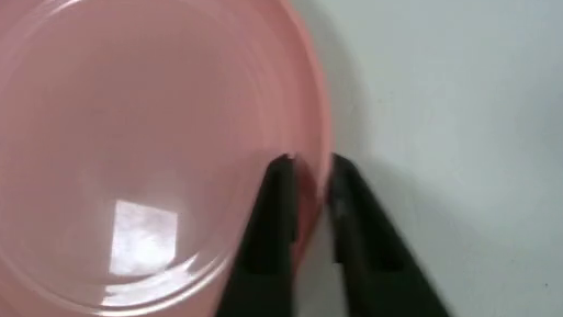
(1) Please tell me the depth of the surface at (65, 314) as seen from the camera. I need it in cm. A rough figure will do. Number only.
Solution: 14
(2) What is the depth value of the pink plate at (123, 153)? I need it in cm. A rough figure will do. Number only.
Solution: 15
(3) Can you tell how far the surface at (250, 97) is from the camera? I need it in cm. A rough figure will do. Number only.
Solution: 14
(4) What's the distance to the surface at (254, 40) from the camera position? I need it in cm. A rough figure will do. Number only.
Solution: 14
